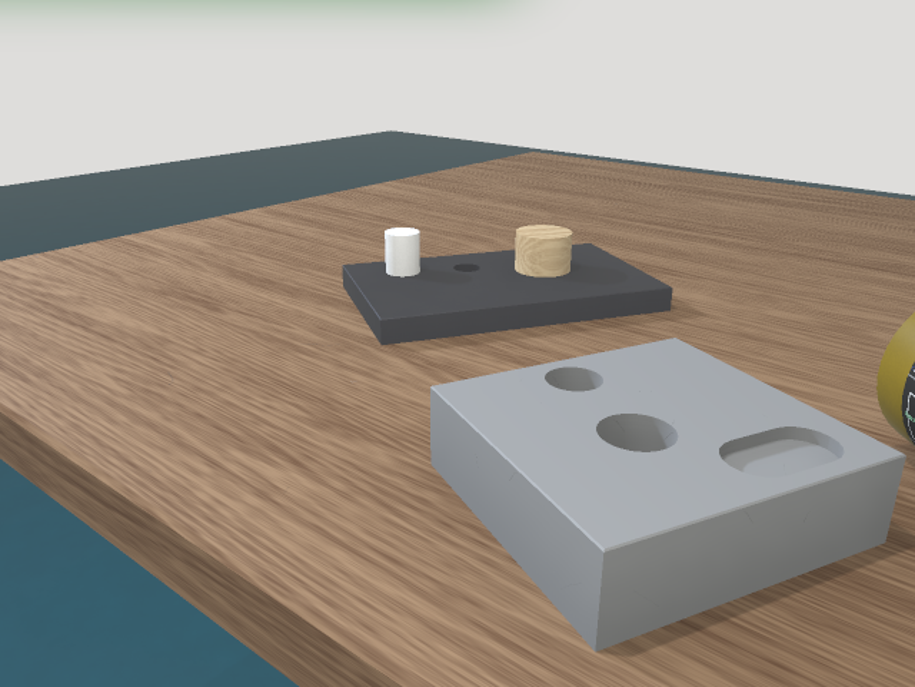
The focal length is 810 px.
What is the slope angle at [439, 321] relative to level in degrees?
89
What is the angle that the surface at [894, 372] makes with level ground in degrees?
85
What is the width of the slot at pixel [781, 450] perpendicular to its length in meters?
0.02
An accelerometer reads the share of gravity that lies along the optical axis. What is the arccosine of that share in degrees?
68
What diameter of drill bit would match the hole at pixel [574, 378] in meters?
0.02
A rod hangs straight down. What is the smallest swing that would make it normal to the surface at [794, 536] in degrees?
90
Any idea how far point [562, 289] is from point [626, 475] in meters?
0.21
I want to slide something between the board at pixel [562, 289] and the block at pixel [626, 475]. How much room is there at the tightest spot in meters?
0.10
